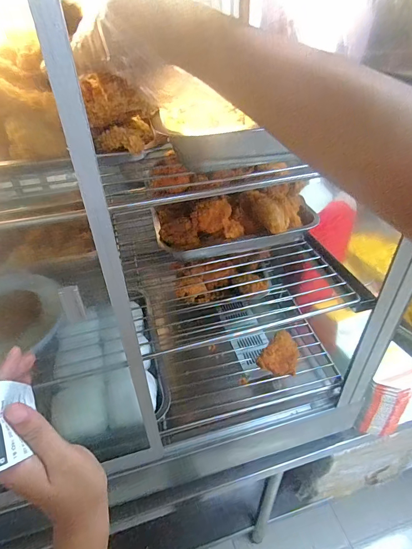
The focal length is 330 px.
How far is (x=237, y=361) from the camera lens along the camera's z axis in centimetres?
68.3

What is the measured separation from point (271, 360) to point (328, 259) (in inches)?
7.97

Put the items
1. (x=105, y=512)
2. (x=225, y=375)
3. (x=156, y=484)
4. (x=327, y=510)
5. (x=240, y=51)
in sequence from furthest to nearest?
(x=327, y=510), (x=156, y=484), (x=225, y=375), (x=105, y=512), (x=240, y=51)

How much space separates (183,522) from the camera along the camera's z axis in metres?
1.01

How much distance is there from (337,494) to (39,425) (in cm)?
113.7

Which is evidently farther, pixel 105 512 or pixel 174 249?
pixel 174 249

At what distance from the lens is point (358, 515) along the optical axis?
1.17m

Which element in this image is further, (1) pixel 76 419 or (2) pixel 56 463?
(1) pixel 76 419

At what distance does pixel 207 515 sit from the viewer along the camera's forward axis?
1.00 meters

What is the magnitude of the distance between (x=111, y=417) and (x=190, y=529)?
0.73 meters

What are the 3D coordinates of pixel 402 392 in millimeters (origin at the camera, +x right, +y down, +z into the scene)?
(373, 225, 631)

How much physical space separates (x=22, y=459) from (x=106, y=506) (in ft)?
0.29

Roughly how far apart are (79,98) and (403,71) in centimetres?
38.3

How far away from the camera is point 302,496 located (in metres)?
1.10

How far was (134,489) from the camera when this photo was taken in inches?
36.68

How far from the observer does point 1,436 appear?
21.9 cm

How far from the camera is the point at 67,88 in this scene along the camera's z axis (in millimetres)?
211

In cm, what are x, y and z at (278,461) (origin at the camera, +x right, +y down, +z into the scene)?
(19.7, 50.9, 90.7)

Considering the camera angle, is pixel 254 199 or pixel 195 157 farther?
pixel 254 199

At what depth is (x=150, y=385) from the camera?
1.829 ft

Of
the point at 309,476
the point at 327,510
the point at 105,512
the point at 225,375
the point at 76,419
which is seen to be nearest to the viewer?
the point at 105,512

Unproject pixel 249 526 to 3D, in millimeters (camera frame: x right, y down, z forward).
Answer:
(131, 760, 1002)

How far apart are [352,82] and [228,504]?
1163 millimetres
